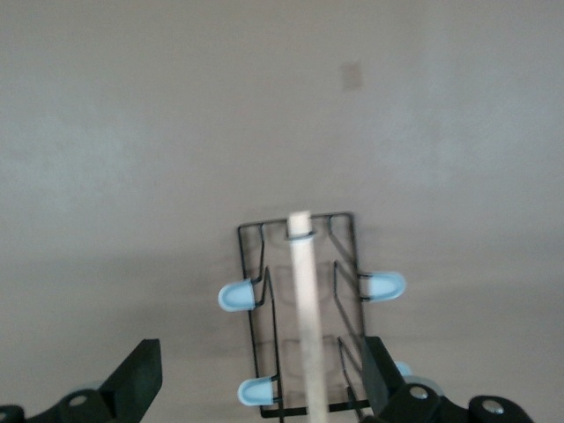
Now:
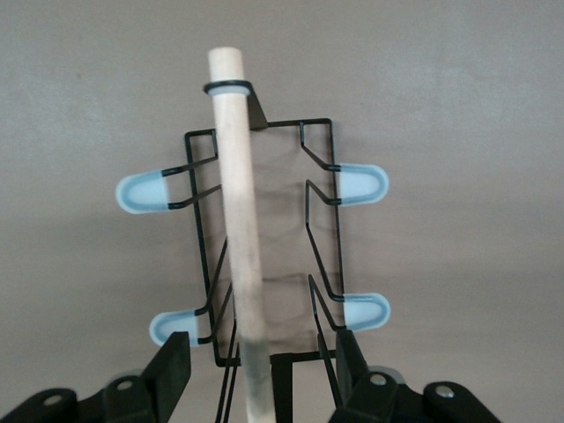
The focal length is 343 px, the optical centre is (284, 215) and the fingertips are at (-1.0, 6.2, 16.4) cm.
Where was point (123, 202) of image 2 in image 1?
[222, 302]
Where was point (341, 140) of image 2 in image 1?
[360, 227]
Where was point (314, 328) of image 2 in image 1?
[343, 382]
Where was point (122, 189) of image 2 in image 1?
[222, 294]
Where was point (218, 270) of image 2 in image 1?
[262, 334]
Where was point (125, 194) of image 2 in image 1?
[224, 297]
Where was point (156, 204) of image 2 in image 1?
[245, 303]
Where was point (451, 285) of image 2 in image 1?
[456, 341]
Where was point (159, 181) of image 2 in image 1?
[246, 287]
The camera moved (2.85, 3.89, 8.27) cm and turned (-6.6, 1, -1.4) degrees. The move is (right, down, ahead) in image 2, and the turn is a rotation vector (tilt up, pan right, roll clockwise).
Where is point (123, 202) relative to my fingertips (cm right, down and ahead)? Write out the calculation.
In image 1: (222, 302)
Lens distortion: small
Without the rotation = (222, 302) rotated by (6.6, -1, 1.4) degrees = (216, 260)
Parallax in x = 216 − 123 = 93 px
Pixels from centre = 216 − 284 = -68 px
Depth = (focal length × move right − pixels from centre × move ahead) / parallax = (343 × 2.85 − (-68) × 8.27) / 93 = (977.55 − (-562.36)) / 93 = 1539.91 / 93 = 16.6 cm
Right of the camera = (x − centre x) × depth / focal length = (123 − 284) × 16.6 / 343 = -7.8 cm
Down from the camera = (y − centre y) × depth / focal length = (202 − 215) × 16.6 / 343 = -0.6 cm
From the fingertips = (right, down, depth) − fingertips = (-7.8, -0.6, 16.6) − (-1.0, 6.2, 16.4) = (-6.8, -6.8, 0.2) cm
Between the fingers? no
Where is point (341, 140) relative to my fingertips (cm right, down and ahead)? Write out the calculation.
In image 1: (360, 227)
Lens distortion: small
Without the rotation = (360, 227) rotated by (6.6, -1, 1.4) degrees = (354, 189)
Parallax in y = 189 − 140 = 49 px
Pixels from centre = 189 − 215 = -26 px
Depth = (focal length × move down − pixels from centre × move ahead) / parallax = (343 × 3.89 − (-26) × 8.27) / 49 = (1334.27 − (-215.02)) / 49 = 1549.29 / 49 = 31.6 cm
Right of the camera = (x − centre x) × depth / focal length = (341 − 284) × 31.6 / 343 = 5.3 cm
Down from the camera = (y − centre y) × depth / focal length = (140 − 215) × 31.6 / 343 = -6.9 cm
From the fingertips = (right, down, depth) − fingertips = (5.3, -6.9, 31.6) − (-1.0, 6.2, 16.4) = (6.3, -13.1, 15.2) cm
Between the fingers? no
